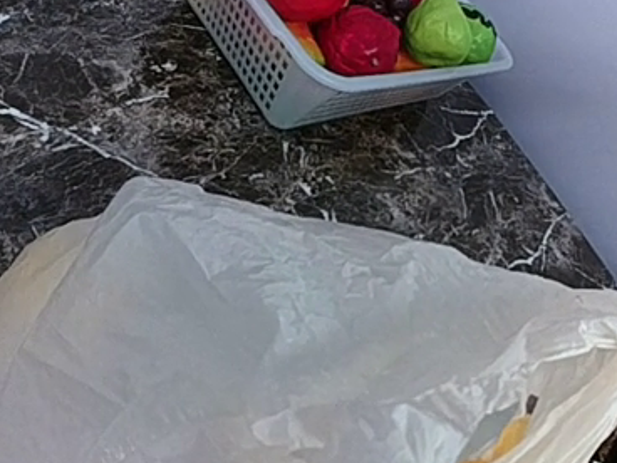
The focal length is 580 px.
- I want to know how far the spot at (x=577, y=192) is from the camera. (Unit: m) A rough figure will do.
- Looks like 0.78 m.
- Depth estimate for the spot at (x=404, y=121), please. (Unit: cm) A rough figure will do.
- Somewhere near 63 cm.
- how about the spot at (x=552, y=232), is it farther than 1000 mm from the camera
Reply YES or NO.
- NO.
